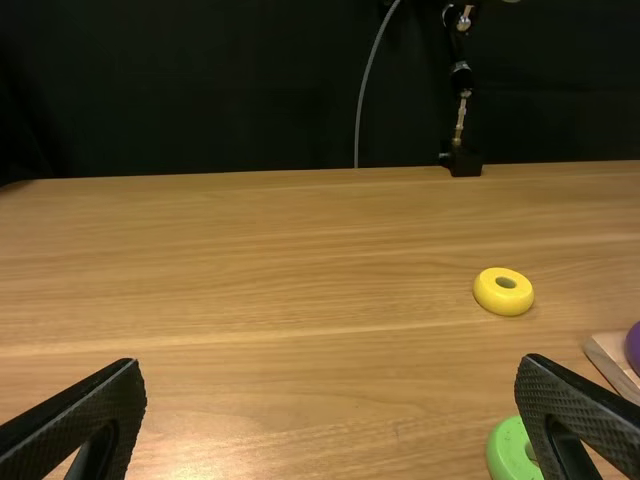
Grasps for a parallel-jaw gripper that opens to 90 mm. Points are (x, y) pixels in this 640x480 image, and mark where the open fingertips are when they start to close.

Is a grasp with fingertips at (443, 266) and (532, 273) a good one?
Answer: No

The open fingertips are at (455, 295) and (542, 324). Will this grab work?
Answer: No

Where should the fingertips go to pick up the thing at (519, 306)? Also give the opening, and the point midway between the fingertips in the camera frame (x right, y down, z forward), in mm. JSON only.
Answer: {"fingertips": [[460, 285], [544, 311]], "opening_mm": 70, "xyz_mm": [154, 52, 338]}

